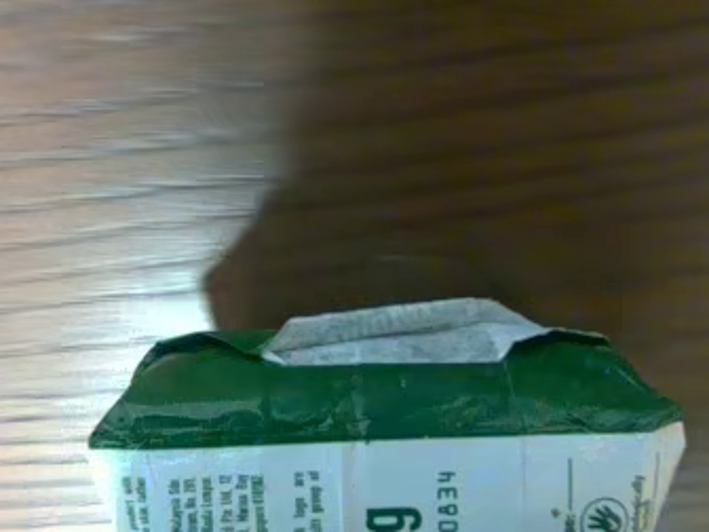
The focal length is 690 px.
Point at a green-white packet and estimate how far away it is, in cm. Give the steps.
Location: (387, 471)
Edge pixels: (112, 508), (659, 508)
Span in the image = 659 − 112 = 547 px
Physical span ≈ 5.2 cm
Depth = focal length × physical span ÷ span in the image = 690 × 5.2 ÷ 547 = 6.6 cm
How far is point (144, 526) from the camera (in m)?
0.065
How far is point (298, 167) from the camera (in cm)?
7.8
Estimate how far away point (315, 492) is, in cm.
6.4
